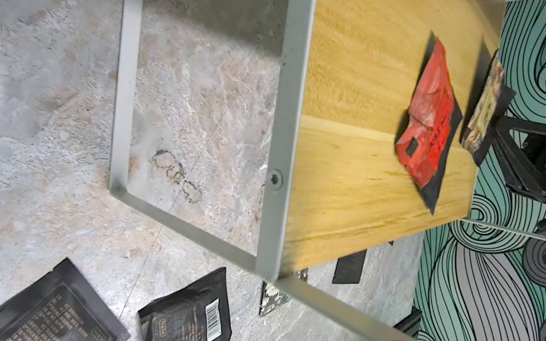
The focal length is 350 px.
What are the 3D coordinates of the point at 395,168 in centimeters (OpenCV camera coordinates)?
(6.9, -0.1, 19.4)

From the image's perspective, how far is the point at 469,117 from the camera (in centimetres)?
28.4

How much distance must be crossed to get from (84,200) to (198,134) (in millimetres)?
94

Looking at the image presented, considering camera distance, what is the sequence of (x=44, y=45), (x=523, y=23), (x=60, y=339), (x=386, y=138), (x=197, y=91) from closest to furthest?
(x=386, y=138) < (x=44, y=45) < (x=60, y=339) < (x=197, y=91) < (x=523, y=23)

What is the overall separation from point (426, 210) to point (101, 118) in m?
0.23

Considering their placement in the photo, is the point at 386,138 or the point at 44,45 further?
the point at 44,45

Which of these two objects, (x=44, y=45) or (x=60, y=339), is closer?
(x=44, y=45)

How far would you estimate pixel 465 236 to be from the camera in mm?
765

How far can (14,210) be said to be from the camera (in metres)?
0.21

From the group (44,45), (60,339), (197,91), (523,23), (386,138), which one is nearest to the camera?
(386,138)

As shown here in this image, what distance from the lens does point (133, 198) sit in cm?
23.9

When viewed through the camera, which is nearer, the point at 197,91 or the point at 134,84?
the point at 134,84

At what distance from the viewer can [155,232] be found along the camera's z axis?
10.94 inches

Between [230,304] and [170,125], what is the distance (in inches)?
7.04

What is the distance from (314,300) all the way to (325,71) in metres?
0.08

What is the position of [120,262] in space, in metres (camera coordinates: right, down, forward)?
(-0.110, 0.063, 0.262)

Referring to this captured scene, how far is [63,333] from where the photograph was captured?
0.776ft

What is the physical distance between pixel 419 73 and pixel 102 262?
23.9 cm

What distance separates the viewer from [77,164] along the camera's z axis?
0.751 feet

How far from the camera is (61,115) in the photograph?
0.716 feet

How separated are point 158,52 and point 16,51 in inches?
3.28

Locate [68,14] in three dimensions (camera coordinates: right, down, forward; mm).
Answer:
(-121, -87, 211)

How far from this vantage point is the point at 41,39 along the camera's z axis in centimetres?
20.4
